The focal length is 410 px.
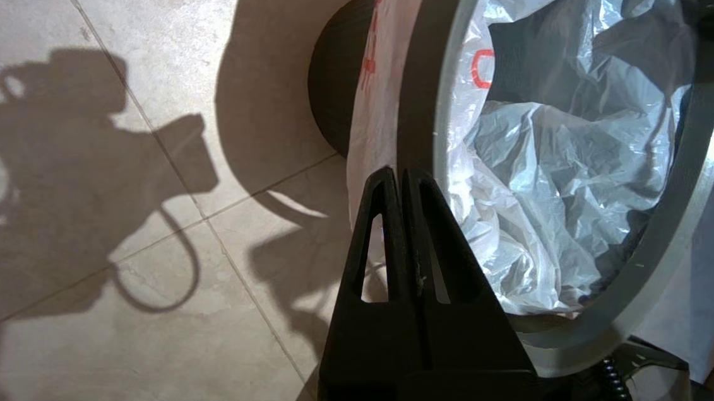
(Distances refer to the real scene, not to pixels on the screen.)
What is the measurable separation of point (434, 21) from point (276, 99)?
322 millimetres

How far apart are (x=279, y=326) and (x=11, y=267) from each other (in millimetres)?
275

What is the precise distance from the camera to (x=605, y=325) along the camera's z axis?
9.42 inches

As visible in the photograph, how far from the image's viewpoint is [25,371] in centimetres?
40.2

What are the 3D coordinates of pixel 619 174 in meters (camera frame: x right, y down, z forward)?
(0.181, -0.018, 0.279)

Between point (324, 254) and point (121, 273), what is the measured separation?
220 millimetres

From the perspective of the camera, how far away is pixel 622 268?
10.89 inches

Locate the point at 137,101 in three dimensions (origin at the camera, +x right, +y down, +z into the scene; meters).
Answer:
(-0.206, -0.092, 0.378)

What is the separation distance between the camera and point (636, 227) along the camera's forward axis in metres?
0.283

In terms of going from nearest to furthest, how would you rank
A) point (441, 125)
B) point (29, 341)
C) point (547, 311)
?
point (441, 125) → point (547, 311) → point (29, 341)

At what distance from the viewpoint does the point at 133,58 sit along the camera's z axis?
367 mm

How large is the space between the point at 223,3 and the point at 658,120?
14.68 inches

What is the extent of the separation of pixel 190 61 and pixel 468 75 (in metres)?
0.317

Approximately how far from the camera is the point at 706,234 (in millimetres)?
876

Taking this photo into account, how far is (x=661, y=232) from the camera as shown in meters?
0.271

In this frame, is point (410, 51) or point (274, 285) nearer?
point (410, 51)

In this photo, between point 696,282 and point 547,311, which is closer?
point 547,311

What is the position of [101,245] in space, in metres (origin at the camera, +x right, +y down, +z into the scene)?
(-0.253, 0.045, 0.399)

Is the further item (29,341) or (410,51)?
(29,341)

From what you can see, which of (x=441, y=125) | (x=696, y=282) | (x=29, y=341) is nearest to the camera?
(x=441, y=125)

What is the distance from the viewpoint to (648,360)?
1.221ft

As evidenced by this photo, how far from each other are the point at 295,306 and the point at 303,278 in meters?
0.038

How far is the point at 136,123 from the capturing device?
1.255 feet
